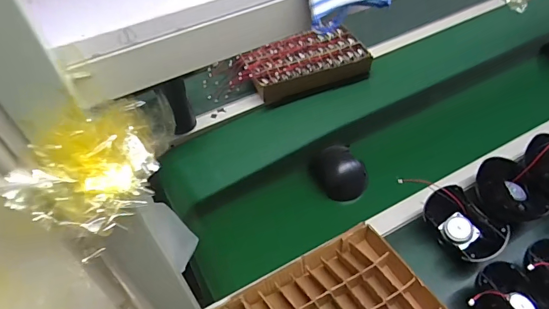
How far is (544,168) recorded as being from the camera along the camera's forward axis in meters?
0.719

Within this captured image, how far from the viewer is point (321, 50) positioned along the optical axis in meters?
1.043

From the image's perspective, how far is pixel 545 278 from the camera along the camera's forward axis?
23.40 inches

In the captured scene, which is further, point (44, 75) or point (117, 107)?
point (117, 107)

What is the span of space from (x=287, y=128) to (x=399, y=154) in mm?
380

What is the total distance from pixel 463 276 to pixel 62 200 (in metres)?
0.631

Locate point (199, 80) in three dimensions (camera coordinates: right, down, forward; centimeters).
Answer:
(-20.2, -19.8, 106.1)

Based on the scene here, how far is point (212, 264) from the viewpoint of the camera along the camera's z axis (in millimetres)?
791

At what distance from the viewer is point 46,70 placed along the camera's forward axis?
0.248 meters

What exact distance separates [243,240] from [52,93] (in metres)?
0.629

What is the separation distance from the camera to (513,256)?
702 mm

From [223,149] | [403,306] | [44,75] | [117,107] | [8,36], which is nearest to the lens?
[8,36]

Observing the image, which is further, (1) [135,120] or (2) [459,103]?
(2) [459,103]

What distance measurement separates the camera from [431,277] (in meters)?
0.701

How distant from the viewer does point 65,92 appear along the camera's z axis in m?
0.262

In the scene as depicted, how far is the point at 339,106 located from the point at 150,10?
829mm

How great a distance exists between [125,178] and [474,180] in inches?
26.08

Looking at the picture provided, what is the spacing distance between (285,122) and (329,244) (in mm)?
440

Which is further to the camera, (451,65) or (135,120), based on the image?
(451,65)

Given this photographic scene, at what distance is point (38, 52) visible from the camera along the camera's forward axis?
239 millimetres

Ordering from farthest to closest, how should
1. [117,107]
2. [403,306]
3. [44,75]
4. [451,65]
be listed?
[451,65] → [403,306] → [117,107] → [44,75]

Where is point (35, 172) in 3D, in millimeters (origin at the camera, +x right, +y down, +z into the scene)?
(-142, 11, 236)

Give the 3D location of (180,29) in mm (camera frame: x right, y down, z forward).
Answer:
(-75, -99, 315)
